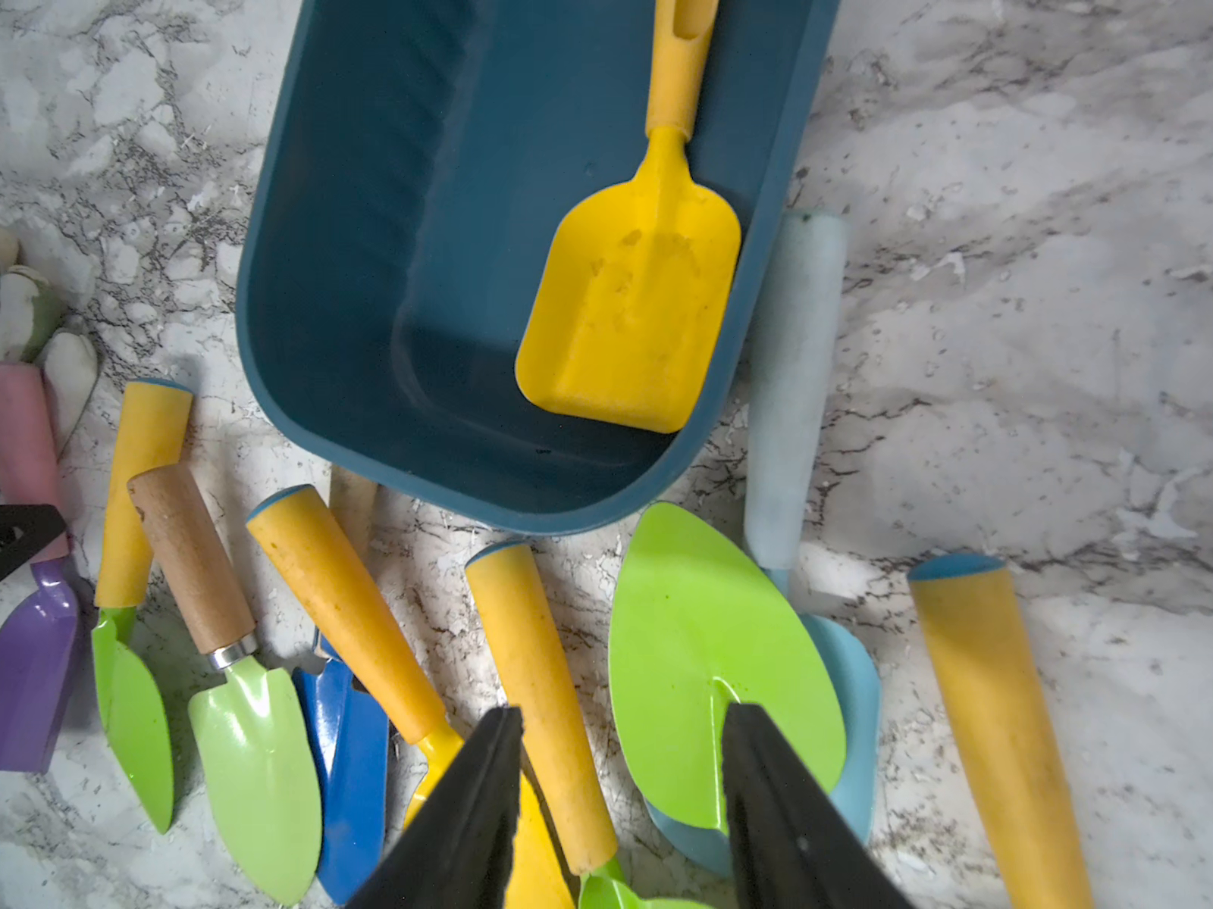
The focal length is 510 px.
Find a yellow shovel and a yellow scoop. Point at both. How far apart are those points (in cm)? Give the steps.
Yellow shovel: at (295, 528), depth ≈ 18.5 cm
Yellow scoop: at (628, 310), depth ≈ 18.5 cm
Difference in the image plane ≈ 14.2 cm
Depth difference = 18.5 − 18.5 = 0.0 cm
Distance = √(difference in the image plane² + depth difference²) = √(14.2² + 0.0²) = 14.2 cm
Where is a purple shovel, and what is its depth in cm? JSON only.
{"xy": [32, 654], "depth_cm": 27.0}
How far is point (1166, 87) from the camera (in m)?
0.152
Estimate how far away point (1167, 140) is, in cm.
15.1
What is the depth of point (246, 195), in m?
0.262
